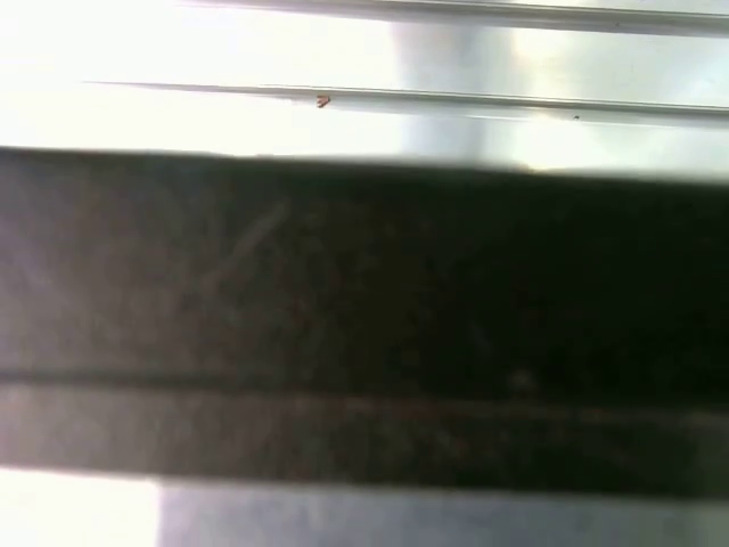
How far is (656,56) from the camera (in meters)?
0.20

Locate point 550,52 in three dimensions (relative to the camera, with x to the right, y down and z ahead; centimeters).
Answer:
(8.3, -10.1, 20.0)

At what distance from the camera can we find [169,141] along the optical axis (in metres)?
0.20

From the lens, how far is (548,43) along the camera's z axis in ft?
0.65

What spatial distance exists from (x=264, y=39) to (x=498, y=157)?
0.384 feet

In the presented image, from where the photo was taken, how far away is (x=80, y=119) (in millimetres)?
201

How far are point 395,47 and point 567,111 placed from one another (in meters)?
0.08

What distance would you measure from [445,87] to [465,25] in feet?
0.09

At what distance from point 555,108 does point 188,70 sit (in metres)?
0.17

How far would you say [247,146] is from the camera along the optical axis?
0.20 metres

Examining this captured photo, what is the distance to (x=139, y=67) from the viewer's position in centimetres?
19.8

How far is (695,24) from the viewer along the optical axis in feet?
0.65

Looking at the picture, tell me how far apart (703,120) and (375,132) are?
0.15 m

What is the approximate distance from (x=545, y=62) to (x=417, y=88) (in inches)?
2.30

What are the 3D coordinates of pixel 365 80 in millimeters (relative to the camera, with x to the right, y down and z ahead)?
(0, -89, 200)

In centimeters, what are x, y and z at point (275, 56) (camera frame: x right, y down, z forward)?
(-4.0, -9.9, 19.9)

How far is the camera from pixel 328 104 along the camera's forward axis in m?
0.20

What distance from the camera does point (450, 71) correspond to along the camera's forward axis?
0.657 feet
